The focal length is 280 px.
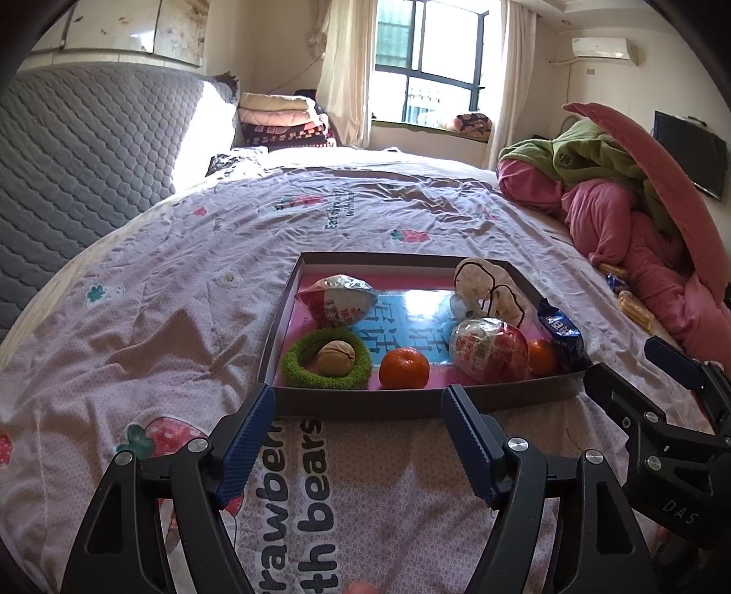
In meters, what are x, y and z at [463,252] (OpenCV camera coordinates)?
(0.179, -0.106, 0.464)

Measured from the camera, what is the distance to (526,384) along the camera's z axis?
0.190 metres

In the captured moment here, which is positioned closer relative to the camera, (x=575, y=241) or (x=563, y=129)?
(x=575, y=241)

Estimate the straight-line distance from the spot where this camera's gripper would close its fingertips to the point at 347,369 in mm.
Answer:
84

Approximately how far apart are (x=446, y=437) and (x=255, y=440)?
150mm

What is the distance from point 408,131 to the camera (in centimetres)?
236.9

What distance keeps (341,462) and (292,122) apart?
1924 millimetres

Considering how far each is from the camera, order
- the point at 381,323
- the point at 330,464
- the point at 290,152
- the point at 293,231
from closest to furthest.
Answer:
the point at 330,464 < the point at 381,323 < the point at 293,231 < the point at 290,152

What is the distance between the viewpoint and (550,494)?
57 mm

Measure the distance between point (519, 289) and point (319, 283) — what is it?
269mm

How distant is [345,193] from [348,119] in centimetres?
204.7

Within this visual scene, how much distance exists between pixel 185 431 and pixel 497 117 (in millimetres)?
3276

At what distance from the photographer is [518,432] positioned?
19.1cm

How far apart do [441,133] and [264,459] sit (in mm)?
3076

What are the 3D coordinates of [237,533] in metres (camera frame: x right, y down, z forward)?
(-0.075, 0.134, 0.120)

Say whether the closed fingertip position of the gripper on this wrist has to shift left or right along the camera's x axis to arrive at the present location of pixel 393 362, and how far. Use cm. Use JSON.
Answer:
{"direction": "right", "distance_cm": 2.4}

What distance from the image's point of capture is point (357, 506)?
0.489 feet

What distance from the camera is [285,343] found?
262 mm

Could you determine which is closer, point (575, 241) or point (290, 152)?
point (575, 241)

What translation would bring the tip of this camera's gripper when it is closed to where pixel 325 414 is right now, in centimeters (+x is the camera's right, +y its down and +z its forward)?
(-2.6, 4.0, 6.9)

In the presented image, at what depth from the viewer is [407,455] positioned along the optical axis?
0.179 meters

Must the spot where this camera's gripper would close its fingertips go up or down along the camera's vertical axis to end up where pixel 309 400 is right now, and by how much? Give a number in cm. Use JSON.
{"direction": "down", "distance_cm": 2.6}

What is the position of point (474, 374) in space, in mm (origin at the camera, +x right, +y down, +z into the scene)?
(92, 49, 212)

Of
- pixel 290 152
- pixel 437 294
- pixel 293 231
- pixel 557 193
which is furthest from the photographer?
pixel 290 152

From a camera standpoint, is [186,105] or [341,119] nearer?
[186,105]

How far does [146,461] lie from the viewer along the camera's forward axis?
2.39 inches

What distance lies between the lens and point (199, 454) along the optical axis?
65 mm
